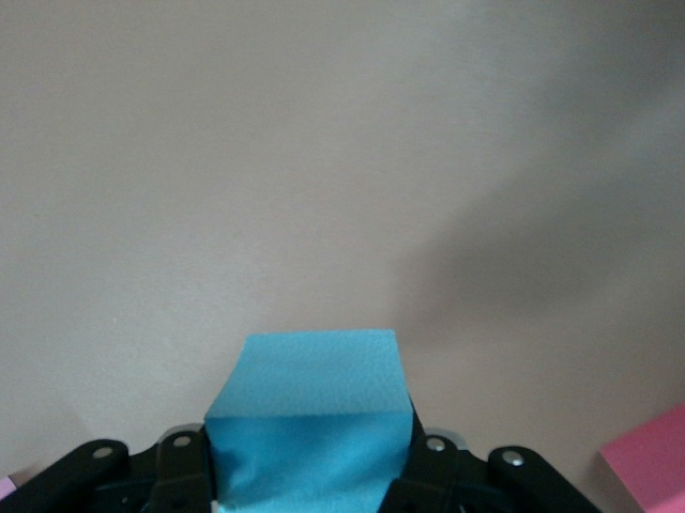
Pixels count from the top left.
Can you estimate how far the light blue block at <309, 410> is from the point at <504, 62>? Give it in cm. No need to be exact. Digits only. 24
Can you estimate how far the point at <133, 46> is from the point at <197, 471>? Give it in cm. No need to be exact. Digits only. 30
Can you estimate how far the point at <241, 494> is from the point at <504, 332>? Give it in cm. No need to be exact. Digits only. 21
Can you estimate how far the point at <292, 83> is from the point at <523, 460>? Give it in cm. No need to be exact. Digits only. 25
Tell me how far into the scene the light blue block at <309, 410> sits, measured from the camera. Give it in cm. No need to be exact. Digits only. 11
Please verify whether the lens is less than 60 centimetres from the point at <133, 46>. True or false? True
